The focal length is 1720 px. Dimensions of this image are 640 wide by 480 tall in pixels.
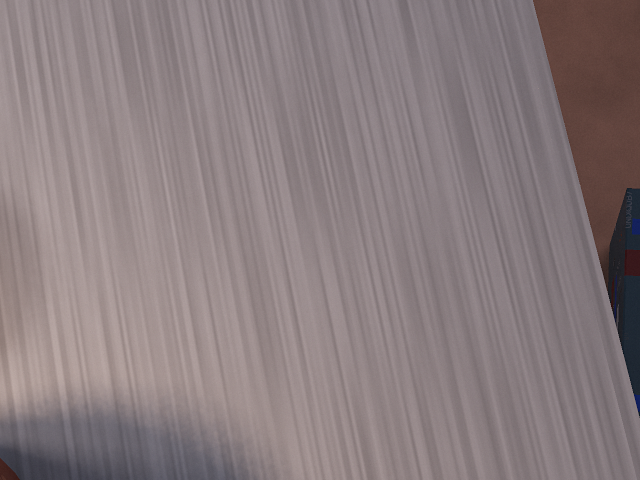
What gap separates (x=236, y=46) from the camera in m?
0.425

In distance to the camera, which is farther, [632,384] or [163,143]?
[632,384]

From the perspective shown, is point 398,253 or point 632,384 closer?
point 398,253

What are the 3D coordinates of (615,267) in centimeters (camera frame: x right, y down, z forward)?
(14.0, 1.3, 81.2)

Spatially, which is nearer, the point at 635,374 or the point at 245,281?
the point at 245,281

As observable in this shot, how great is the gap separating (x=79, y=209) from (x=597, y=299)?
0.410 ft

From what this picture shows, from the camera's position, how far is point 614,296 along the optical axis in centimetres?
80.8

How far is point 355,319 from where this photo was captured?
0.401 metres

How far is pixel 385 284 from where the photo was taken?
0.403 m

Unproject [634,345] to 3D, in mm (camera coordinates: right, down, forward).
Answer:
(138, 46, 753)

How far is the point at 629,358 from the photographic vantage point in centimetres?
75.1

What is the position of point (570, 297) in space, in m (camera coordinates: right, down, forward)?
(0.058, 0.013, 0.400)

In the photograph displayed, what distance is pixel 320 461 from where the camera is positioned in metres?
0.391

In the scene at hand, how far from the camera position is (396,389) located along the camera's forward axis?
0.395 m

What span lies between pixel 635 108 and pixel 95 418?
537mm

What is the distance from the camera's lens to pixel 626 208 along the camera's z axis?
77.3cm

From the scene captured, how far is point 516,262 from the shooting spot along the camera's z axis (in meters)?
0.403

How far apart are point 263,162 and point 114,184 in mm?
36

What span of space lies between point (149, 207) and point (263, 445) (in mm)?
65

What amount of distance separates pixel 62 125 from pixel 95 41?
0.92 inches

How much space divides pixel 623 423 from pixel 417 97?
0.093 meters
